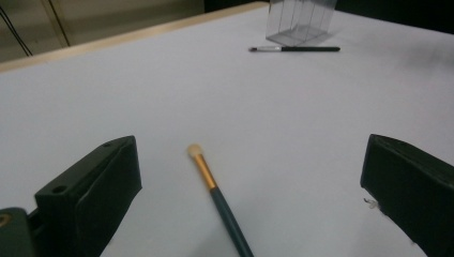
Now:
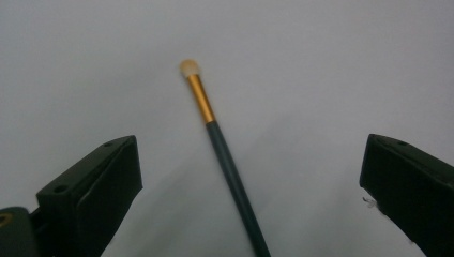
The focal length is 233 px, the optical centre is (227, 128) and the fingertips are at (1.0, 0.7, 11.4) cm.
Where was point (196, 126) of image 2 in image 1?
[201, 193]
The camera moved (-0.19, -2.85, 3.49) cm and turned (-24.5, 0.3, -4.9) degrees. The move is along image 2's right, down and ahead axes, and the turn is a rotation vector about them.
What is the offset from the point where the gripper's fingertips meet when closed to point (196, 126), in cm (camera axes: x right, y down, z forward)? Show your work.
Same point in image 1: (201, 193)
Lens distortion: small
Corrected for the turn = (201, 193) rotated by (24.5, -0.3, 4.9) degrees = (199, 89)
Parallax in y = 89 - 126 = -37 px
Pixels from centre = 89 - 128 = -39 px
Depth = (focal length × move down - pixels from centre × move ahead) / parallax = (233 × (-2.85) - (-39) × 3.49) / (-37) = (-664.05 - (-136.11)) / (-37) = -527.94 / (-37) = 14.3 cm
Right of the camera = (x - centre x) × depth / focal length = (196 - 227) × 14.3 / 233 = -1.9 cm
Down from the camera = (y - centre y) × depth / focal length = (126 - 128) × 14.3 / 233 = -0.1 cm
From the fingertips = (right, down, depth) - fingertips = (-1.9, -0.1, 14.3) - (1.0, 0.7, 11.4) = (-2.9, -0.8, 2.9) cm
Between the fingers? no
